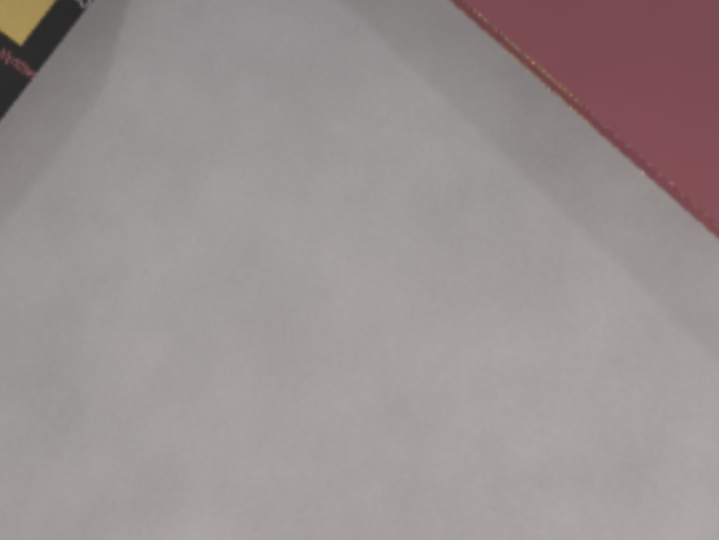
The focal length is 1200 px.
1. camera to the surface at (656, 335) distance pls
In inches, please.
About 8.1 inches from the camera.
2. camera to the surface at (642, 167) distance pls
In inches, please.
About 8.5 inches from the camera.
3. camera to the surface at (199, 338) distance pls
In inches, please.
About 9.5 inches from the camera.
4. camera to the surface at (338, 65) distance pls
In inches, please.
About 9.8 inches from the camera.
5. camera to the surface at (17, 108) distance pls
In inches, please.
About 11.0 inches from the camera.
